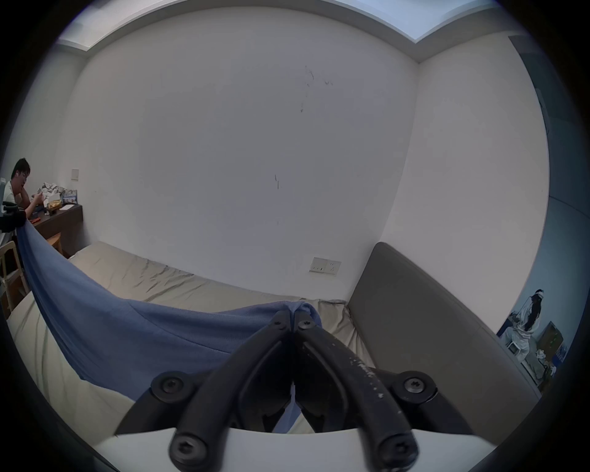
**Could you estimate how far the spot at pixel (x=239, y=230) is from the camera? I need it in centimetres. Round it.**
roughly 89 cm

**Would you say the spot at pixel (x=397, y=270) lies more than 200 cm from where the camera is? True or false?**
false

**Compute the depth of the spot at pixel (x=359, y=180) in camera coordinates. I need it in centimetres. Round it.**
roughly 87 cm

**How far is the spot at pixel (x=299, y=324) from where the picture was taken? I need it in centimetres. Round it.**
roughly 9 cm

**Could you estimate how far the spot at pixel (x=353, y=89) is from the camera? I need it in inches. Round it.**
roughly 27 in

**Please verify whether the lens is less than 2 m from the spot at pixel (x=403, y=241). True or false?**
true

